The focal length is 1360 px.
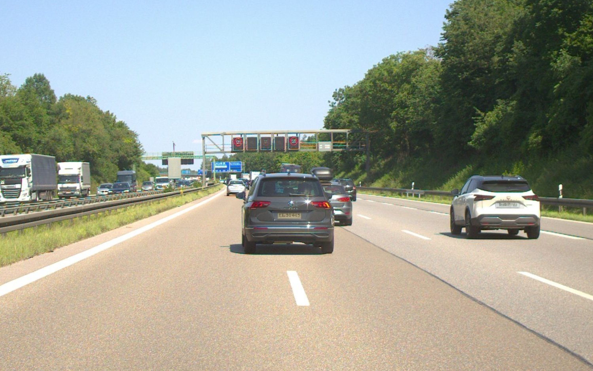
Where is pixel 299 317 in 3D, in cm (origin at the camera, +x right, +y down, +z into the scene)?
(4, 142, 1473)

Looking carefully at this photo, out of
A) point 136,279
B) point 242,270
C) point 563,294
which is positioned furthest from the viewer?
point 242,270

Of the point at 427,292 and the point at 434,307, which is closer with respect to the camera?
the point at 434,307

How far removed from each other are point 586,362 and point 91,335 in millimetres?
4603

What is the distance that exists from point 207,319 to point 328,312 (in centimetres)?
160

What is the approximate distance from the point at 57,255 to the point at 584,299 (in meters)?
11.3

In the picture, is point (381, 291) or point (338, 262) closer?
point (381, 291)

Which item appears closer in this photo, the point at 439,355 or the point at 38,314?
the point at 439,355

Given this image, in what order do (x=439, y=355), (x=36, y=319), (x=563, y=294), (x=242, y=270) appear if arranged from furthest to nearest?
1. (x=242, y=270)
2. (x=563, y=294)
3. (x=36, y=319)
4. (x=439, y=355)

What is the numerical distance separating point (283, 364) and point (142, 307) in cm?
482

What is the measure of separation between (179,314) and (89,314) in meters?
0.99

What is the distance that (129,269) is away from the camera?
21.8m

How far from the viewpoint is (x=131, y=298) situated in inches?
662

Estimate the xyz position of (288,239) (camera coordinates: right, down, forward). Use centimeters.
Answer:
(-14, 100, 2520)

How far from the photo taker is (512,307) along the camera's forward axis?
16.1 metres

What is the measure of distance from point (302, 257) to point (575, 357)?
14.2m

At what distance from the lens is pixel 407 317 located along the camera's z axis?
1491 cm

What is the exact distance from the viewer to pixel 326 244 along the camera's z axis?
25766 millimetres

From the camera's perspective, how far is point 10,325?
13.6 m

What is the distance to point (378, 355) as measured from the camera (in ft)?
38.3

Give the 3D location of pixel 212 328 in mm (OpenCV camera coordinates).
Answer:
(-844, 1429, 13604)

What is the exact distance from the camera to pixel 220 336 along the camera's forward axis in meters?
13.0

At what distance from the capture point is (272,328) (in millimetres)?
13711
